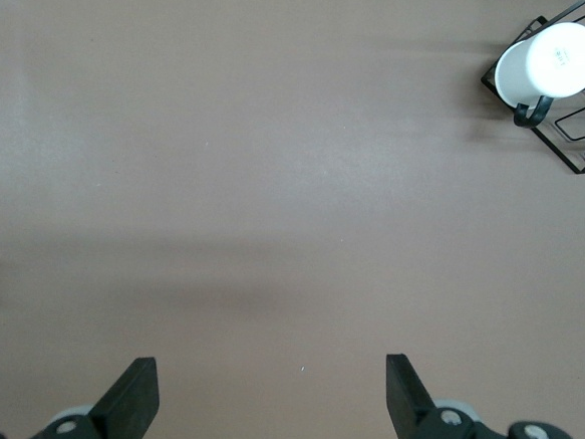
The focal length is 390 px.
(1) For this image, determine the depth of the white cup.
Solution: 461 millimeters
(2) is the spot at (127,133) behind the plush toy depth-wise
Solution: no plush toy visible
